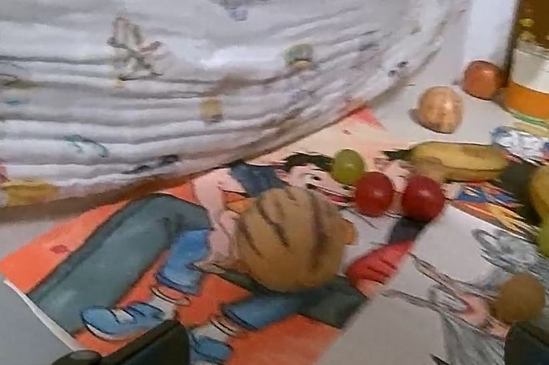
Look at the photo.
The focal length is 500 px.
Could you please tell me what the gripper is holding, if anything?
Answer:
Nothing, as far as visible.
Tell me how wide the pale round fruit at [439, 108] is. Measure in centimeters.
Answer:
roughly 5.5 centimetres
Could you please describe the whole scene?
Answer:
Several round fruit-like objects and a yellow banana-shaped item are spread over colourful cartoon drawings on a light surface. A white fabric item with small printed pictures fills the upper left, and an orange and white container stands at the upper right. Dark gripper tips show along the bottom edge.
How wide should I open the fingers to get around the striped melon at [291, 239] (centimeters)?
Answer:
roughly 5.3 centimetres
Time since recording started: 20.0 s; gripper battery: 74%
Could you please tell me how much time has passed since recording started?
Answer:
It has been 20.0 s since recording started.
